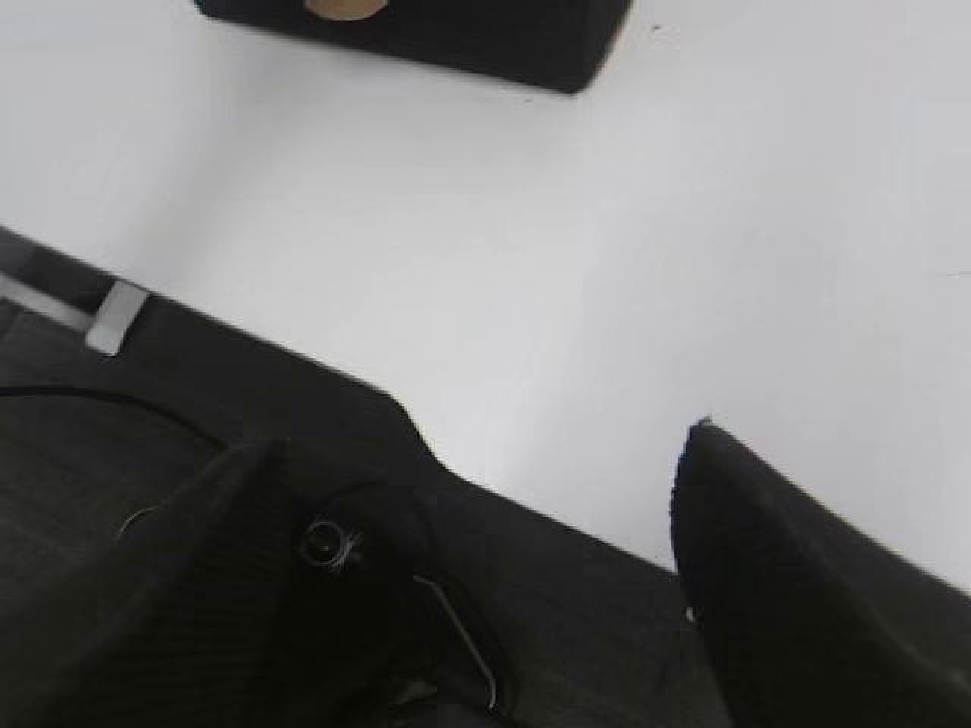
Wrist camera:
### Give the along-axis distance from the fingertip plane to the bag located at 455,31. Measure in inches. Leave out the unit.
11.8

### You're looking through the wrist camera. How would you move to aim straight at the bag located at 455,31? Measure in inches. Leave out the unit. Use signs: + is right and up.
-0.3, +2.3

